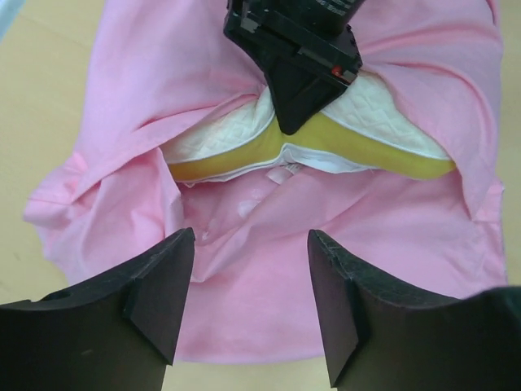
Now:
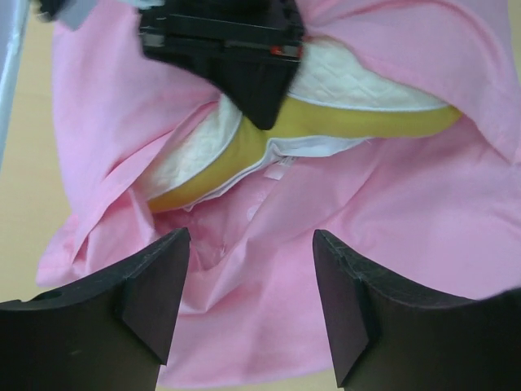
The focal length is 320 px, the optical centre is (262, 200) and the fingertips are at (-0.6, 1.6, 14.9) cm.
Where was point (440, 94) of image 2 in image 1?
[448, 148]
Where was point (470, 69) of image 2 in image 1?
[472, 137]
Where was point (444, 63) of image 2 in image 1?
[456, 127]
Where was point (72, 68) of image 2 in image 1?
[123, 21]
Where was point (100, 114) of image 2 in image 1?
[144, 69]
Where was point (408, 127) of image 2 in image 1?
[411, 167]
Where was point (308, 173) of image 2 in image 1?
[311, 183]
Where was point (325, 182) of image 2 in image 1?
[320, 196]
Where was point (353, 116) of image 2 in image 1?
[372, 146]
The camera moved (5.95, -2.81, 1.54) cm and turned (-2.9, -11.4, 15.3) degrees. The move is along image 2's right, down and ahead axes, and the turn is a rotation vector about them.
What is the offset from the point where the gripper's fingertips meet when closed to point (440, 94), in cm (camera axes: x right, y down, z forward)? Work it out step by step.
In image 1: (448, 148)
Lens distortion: small
Corrected for the turn = (448, 148) rotated by (2.9, 11.4, -15.3) degrees = (521, 58)
Shift in x = 521 − 440 = 81 px
Pixels from centre = 521 − 262 = 259 px
Depth = (focal length × move right − pixels from centre × move ahead) / shift = (320 × 5.95 − 259 × 1.54) / 81 = (1904 − 398.86) / 81 = 1505.14 / 81 = 18.6 cm
Right of the camera = (x − centre x) × depth / focal length = (440 − 262) × 18.6 / 320 = 10.3 cm
Down from the camera = (y − centre y) × depth / focal length = (94 − 200) × 18.6 / 320 = -6.2 cm
From the fingertips = (right, down, depth) − fingertips = (10.3, -6.2, 18.6) − (-0.6, 1.6, 14.9) = (10.9, -7.8, 3.7) cm
Between the fingers? no
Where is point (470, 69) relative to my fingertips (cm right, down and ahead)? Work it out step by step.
In image 1: (472, 137)
Lens distortion: small
Corrected for the turn = (472, 137) rotated by (2.9, 11.4, -15.3) degrees = (549, 35)
Shift in x = 549 − 470 = 79 px
Pixels from centre = 549 − 262 = 287 px
Depth = (focal length × move right − pixels from centre × move ahead) / shift = (320 × 5.95 − 287 × 1.54) / 79 = (1904 − 441.98) / 79 = 1462.02 / 79 = 18.5 cm
Right of the camera ≈ 12.2 cm
Down from the camera ≈ -7.7 cm
From the fingertips = (right, down, depth) − fingertips = (12.2, -7.7, 18.5) − (-0.6, 1.6, 14.9) = (12.8, -9.3, 3.6) cm
Between the fingers? no
